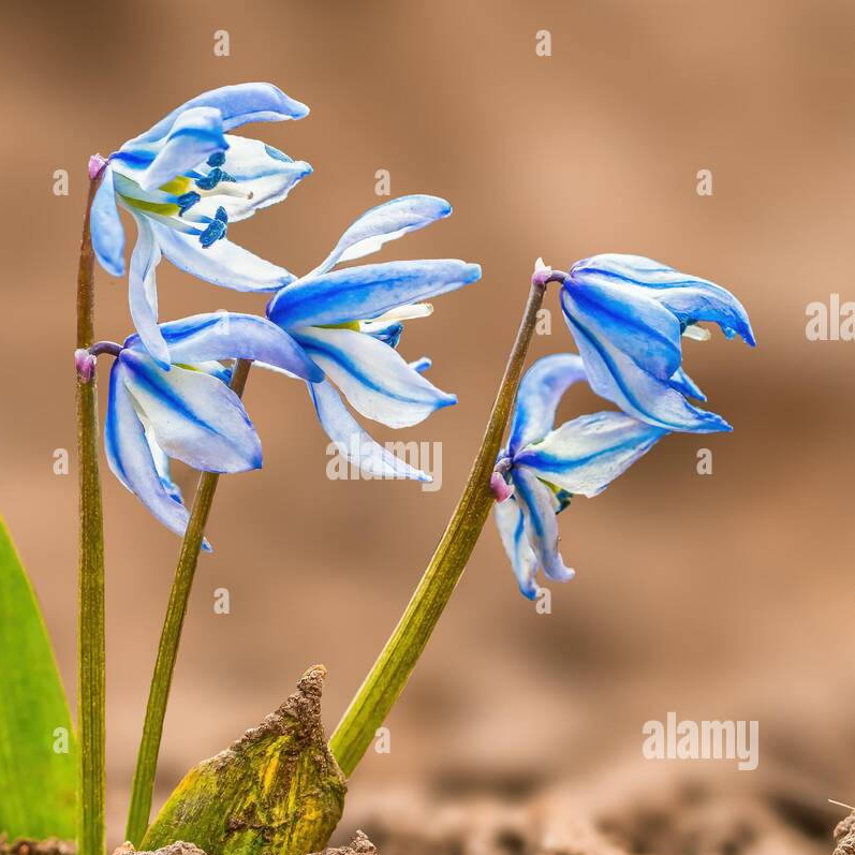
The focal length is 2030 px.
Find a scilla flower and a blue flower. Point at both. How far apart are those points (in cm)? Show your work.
Scilla flower: pixel (193, 197), depth ≈ 17.2 cm
Blue flower: pixel (370, 329), depth ≈ 18.0 cm
Difference across the image ≈ 1.8 cm
Depth difference = 18.0 − 17.2 = 0.8 cm
Distance = √(difference across the image² + depth difference²) = √(1.8² + 0.8²) = 2.0 cm
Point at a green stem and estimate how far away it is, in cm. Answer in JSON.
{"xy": [91, 584], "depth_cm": 18.1}
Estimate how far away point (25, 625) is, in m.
0.207
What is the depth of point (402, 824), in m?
0.260
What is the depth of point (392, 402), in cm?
17.5
